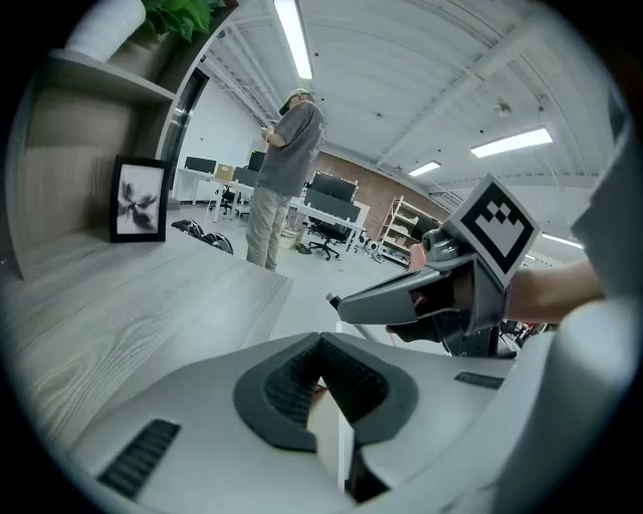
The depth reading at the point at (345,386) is 0.07m.
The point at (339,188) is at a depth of 2.04m.
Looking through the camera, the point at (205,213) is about 2.55m away.
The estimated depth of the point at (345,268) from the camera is 2.52m.
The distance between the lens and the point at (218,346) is 0.12m.
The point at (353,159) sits 4.18m from the camera.
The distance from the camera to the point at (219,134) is 2.45m.
